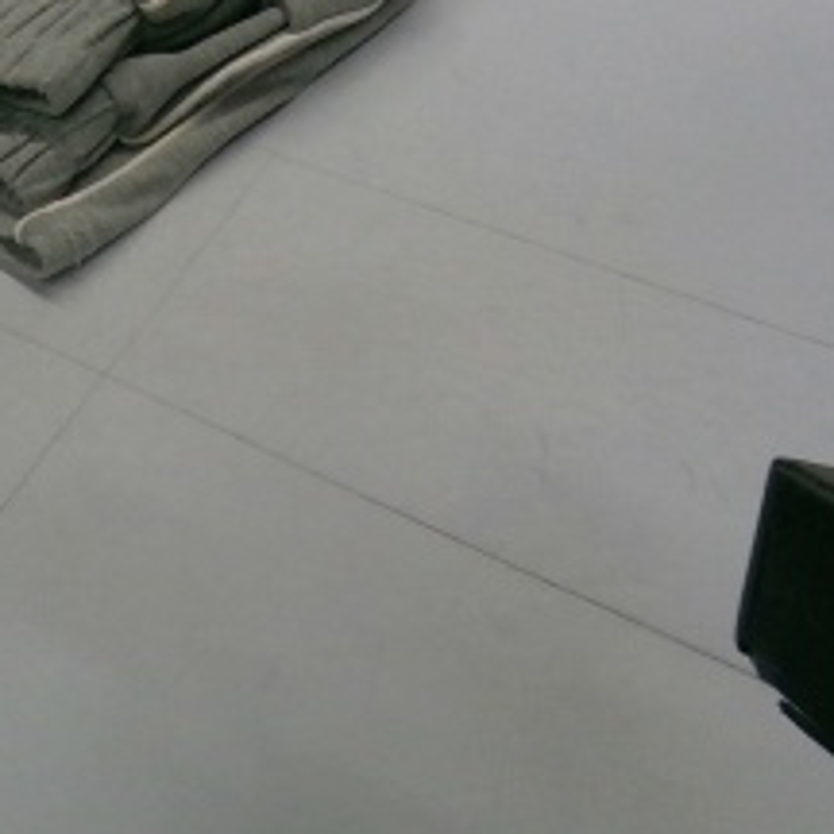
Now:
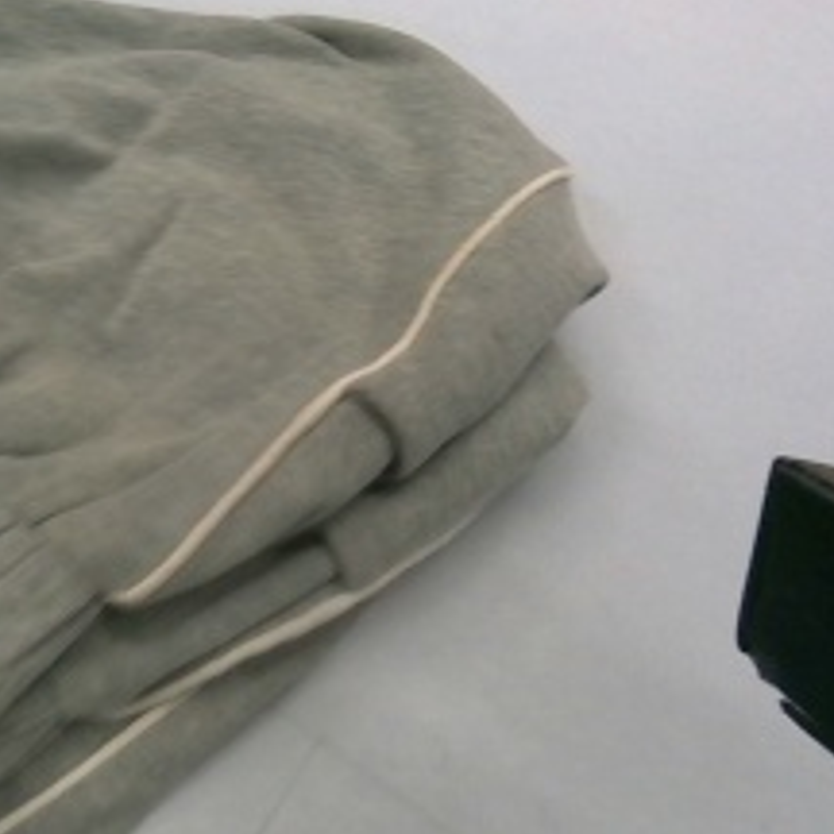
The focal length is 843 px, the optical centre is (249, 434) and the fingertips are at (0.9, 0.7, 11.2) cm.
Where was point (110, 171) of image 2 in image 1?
out of view
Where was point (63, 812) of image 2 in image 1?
[121, 182]
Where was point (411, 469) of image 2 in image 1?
out of view
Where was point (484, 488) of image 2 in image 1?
out of view
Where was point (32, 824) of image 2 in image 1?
[100, 191]
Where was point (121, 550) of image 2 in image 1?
out of view
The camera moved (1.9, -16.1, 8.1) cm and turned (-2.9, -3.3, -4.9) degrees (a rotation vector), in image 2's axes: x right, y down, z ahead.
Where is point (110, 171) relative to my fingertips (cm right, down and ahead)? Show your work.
Match in image 1: out of view, so can't triangulate
Estimated depth ≈ 21.7 cm
Right of the camera = (x − centre x) × depth ÷ focal length = (110 − 249) × 21.7 ÷ 843 = -3.6 cm
Down from the camera = (y − centre y) × depth ÷ focal length = (171 − 434) × 21.7 ÷ 843 = -6.8 cm
Offset = (right, down, depth) − fingertips = (-3.6, -6.8, 21.7) − (0.9, 0.7, 11.2) = (-4.5, -7.5, 10.5) cm
Would closing now pinch that exact spot? no
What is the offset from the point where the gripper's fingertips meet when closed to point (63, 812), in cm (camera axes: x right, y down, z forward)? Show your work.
Match in image 1: (121, 182)
Lens distortion: small
Corrected for the turn = (121, 182) rotated by (2.9, 3.3, 4.9) degrees = (192, 128)
Shift in y = 128 − 812 = -684 px
Pixels from centre = 128 − 434 = -306 px
Depth = (focal length × move down − pixels from centre × move ahead) ÷ shift = (843 × (-16.1) − (-306) × 8.1) ÷ (-684) = (-13572.3 − (-2478.6)) ÷ (-684) = -11093.7 ÷ (-684) = 16.2 cm
Right of the camera = (x − centre x) × depth ÷ focal length = (63 − 249) × 16.2 ÷ 843 = -3.6 cm
Down from the camera = (y − centre y) × depth ÷ focal length = (812 − 434) × 16.2 ÷ 843 = 7.3 cm
Offset = (right, down, depth) − fingertips = (-3.6, 7.3, 16.2) − (0.9, 0.7, 11.2) = (-4.5, 6.6, 5.0) cm
Would closing now pinch that exact spot? no
